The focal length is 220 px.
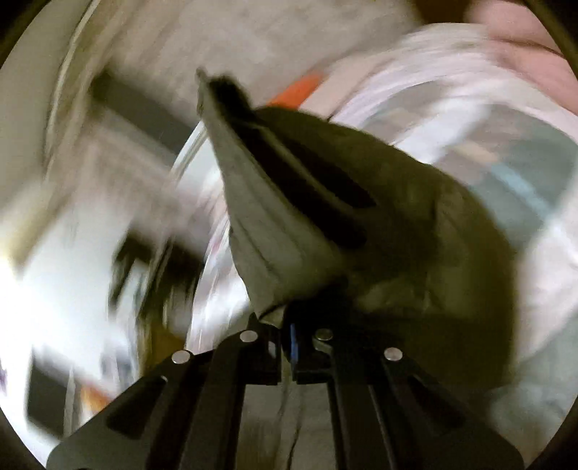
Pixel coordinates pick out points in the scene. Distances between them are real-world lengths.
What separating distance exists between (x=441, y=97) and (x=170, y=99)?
60.51 inches

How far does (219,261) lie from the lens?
99.7 centimetres

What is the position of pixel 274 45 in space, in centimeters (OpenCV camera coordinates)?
(-7.2, -111.0, 94.2)

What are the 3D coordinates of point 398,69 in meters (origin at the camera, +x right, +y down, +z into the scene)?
(0.449, -0.667, 0.615)

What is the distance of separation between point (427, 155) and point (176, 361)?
50.4cm

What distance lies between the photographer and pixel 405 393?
0.150ft

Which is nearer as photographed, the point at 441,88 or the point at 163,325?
the point at 441,88

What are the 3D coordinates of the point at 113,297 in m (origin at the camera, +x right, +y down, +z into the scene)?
(-1.252, 0.441, 1.215)

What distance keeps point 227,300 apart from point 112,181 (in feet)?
4.843

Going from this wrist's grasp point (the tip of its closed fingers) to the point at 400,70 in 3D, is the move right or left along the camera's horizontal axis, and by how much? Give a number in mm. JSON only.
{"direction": "right", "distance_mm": 444}

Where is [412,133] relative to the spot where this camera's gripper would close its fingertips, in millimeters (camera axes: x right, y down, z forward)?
(306, -285, 306)

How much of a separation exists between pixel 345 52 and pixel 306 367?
1.495 metres

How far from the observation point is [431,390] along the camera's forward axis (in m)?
0.044

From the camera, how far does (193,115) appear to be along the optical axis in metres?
1.289

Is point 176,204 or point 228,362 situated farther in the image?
point 176,204

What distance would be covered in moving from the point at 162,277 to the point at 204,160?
980 mm

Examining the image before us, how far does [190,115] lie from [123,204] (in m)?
0.947

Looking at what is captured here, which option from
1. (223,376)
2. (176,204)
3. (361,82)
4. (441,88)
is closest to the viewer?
(223,376)

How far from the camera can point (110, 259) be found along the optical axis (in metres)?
1.531

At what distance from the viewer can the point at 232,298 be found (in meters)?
0.705

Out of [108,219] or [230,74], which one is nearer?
[230,74]

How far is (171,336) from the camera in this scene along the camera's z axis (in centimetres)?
131.4

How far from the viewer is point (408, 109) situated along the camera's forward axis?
48.5 cm

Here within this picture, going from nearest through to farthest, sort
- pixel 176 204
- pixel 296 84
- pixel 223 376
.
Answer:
pixel 223 376
pixel 296 84
pixel 176 204

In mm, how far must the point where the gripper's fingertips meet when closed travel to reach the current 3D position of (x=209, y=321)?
750

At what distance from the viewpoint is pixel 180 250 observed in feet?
6.012

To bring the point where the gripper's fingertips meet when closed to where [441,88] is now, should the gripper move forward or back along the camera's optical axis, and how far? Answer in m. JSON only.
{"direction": "forward", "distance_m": 0.265}
